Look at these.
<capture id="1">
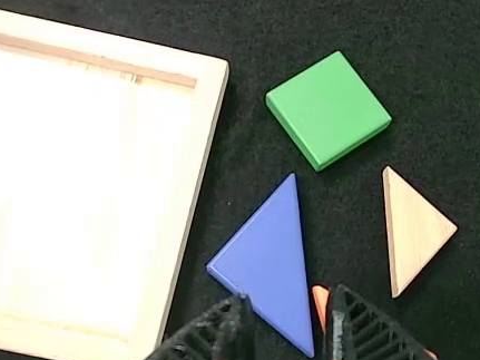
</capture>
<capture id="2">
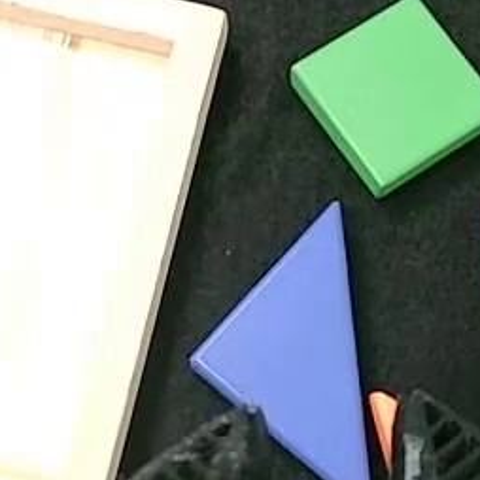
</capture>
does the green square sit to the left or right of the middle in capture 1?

right

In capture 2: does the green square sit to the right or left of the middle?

right

